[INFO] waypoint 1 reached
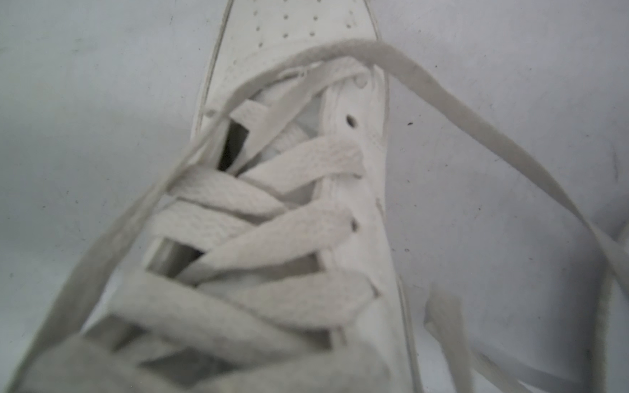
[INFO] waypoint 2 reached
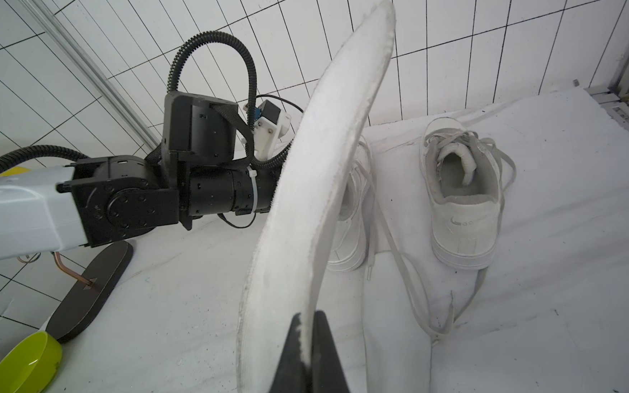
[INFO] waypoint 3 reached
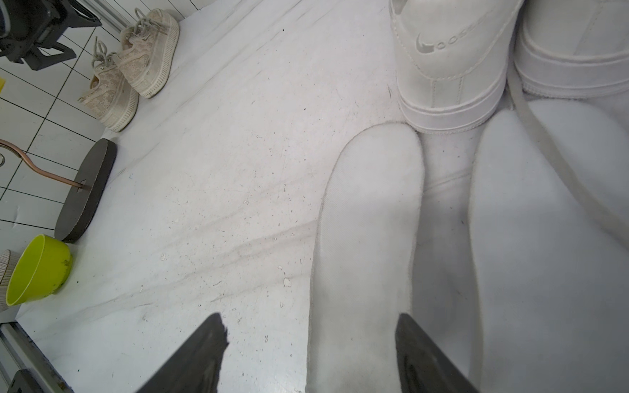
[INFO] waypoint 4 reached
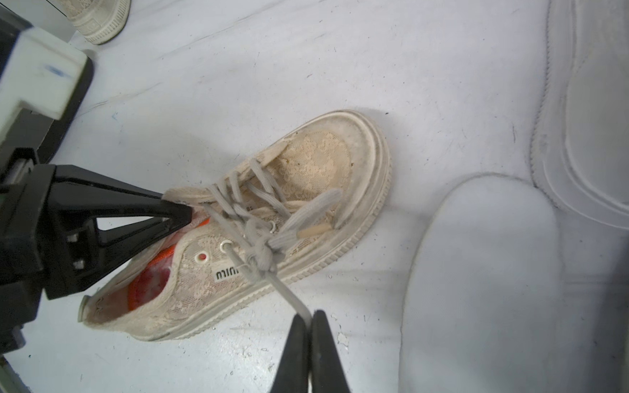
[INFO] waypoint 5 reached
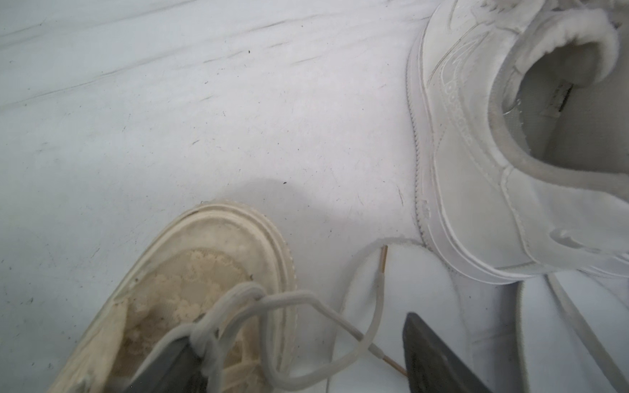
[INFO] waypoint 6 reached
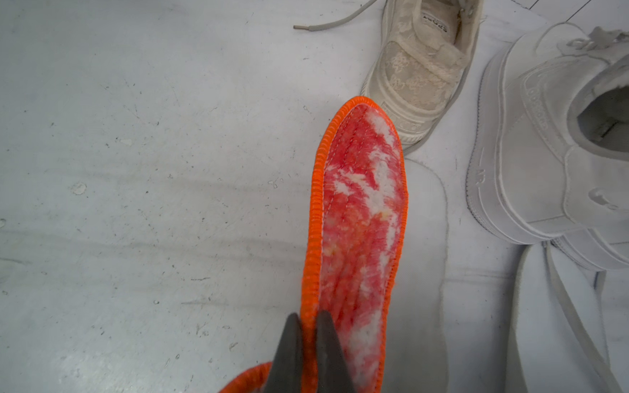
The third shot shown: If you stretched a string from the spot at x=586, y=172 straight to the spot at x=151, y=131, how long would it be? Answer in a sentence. The distance of the spot at x=586, y=172 from the spot at x=151, y=131 is about 600 millimeters.
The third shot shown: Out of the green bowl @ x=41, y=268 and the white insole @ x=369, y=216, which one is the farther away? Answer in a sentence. In terms of distance to the camera, between the green bowl @ x=41, y=268 and the white insole @ x=369, y=216 the larger belongs to the green bowl.
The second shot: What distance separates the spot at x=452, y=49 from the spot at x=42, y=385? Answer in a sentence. Measured in 3D, the distance from the spot at x=452, y=49 to the spot at x=42, y=385 is 948 millimeters.
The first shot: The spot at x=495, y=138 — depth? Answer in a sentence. The camera depth at the spot at x=495, y=138 is 132 millimeters.
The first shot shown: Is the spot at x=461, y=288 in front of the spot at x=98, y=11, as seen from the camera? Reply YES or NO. YES.
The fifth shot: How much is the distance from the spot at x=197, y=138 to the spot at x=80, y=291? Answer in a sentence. Going straight from the spot at x=197, y=138 to the spot at x=80, y=291 covers 143 millimeters.
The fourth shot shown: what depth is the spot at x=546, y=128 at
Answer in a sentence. The spot at x=546, y=128 has a depth from the camera of 170 millimeters.
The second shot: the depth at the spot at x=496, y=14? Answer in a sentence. From where the picture was taken, the spot at x=496, y=14 is about 427 millimeters away.
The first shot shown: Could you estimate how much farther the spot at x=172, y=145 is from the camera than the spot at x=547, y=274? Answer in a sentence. Measured from the camera, the spot at x=172, y=145 sits behind the spot at x=547, y=274 by 31 millimeters.
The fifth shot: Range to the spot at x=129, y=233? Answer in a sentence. In camera coordinates, the spot at x=129, y=233 has a depth of 194 millimeters.
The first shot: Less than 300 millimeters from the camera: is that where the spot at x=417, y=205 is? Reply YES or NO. YES.
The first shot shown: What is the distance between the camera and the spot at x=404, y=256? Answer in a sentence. The camera depth at the spot at x=404, y=256 is 133 millimeters.
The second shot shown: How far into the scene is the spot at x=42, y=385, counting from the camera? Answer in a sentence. In camera coordinates, the spot at x=42, y=385 has a depth of 419 millimeters.
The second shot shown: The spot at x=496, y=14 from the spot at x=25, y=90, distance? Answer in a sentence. Going straight from the spot at x=496, y=14 to the spot at x=25, y=90 covers 1026 millimeters.
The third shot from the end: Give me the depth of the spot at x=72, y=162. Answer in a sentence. In camera coordinates, the spot at x=72, y=162 has a depth of 333 millimeters.
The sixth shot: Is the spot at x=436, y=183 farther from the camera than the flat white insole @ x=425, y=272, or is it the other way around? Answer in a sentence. Of the spot at x=436, y=183 and the flat white insole @ x=425, y=272, the one farther from the camera is the spot at x=436, y=183.
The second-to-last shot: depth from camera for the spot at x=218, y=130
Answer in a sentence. The image puts the spot at x=218, y=130 at a depth of 234 millimeters.
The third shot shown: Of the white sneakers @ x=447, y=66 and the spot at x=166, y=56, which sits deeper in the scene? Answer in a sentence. Depth comparison of the white sneakers @ x=447, y=66 and the spot at x=166, y=56: the farther is the spot at x=166, y=56.
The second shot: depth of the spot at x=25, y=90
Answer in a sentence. Looking through the camera, the spot at x=25, y=90 is about 552 millimeters away.
